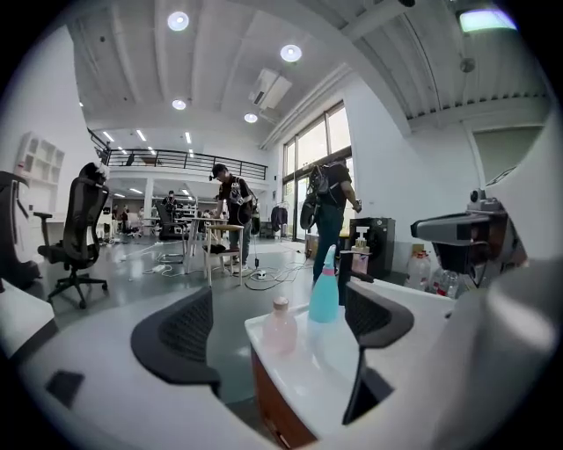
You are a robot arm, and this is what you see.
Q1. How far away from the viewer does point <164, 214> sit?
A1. 1.861 m

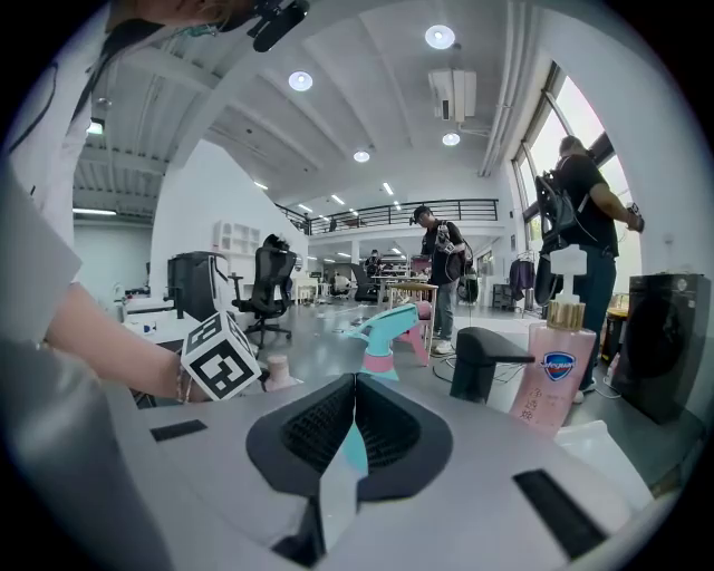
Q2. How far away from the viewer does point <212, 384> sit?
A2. 0.130 m

